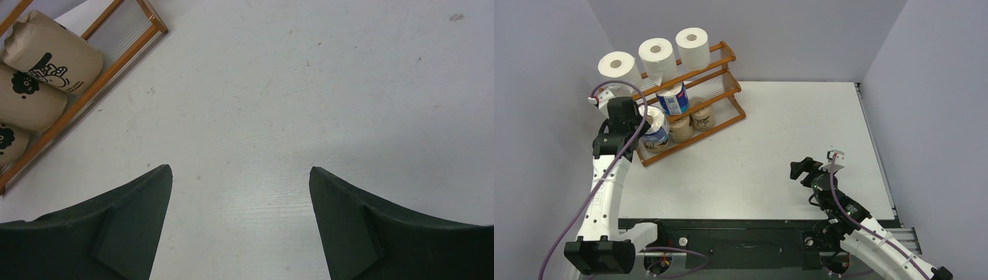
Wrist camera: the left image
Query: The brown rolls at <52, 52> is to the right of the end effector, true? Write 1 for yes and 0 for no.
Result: 0
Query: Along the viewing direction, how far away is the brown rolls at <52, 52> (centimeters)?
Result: 39.6 cm.
